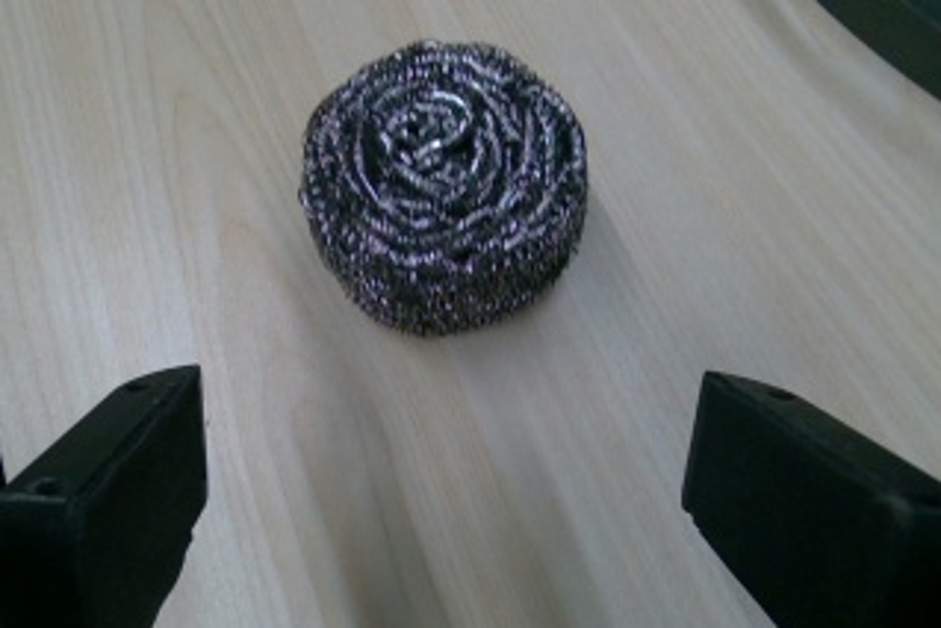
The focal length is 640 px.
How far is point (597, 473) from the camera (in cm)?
14.0
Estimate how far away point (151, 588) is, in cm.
7.7
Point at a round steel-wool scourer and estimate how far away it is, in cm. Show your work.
Location: (446, 157)
Endpoints: (318, 249), (574, 121)
Size in the image = sqrt((574 - 318)^2 + (249 - 121)^2) = 286 px
Physical size ≈ 5.7 cm
Depth = focal length * physical size / size in the image = 640 * 5.7 / 286 = 12.8 cm
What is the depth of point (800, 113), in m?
0.161
